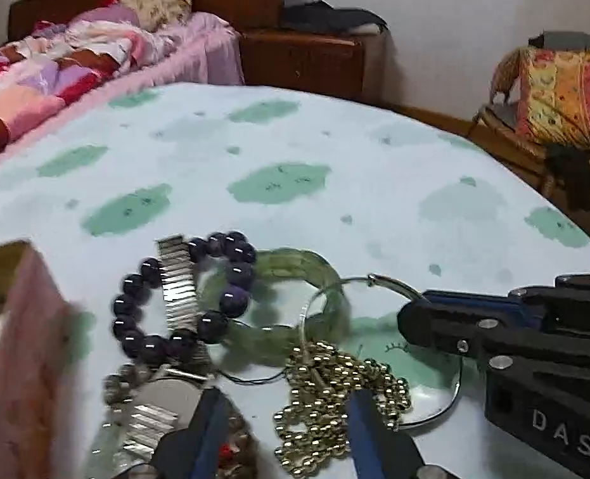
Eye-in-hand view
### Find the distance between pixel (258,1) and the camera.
144.4 centimeters

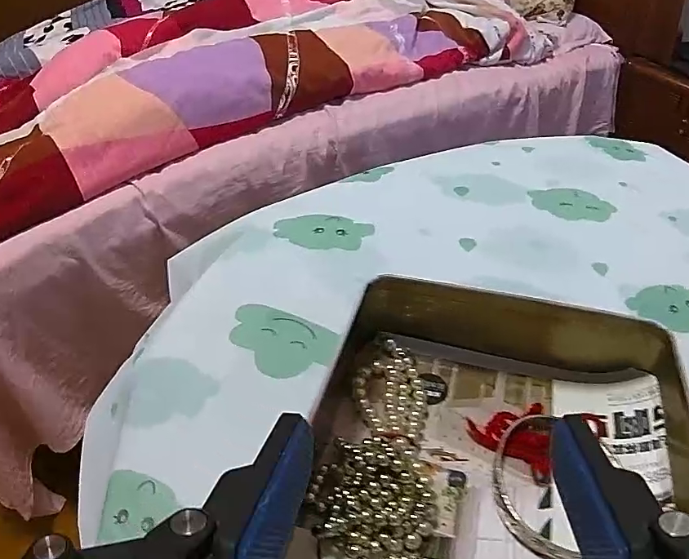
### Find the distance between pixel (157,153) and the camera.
73.2 centimeters

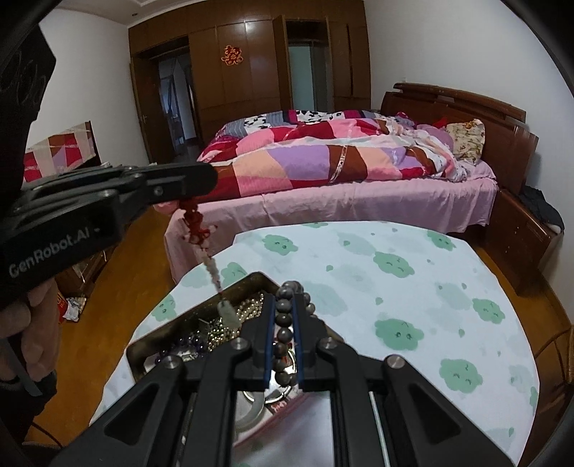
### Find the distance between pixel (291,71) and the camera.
287.7 centimeters

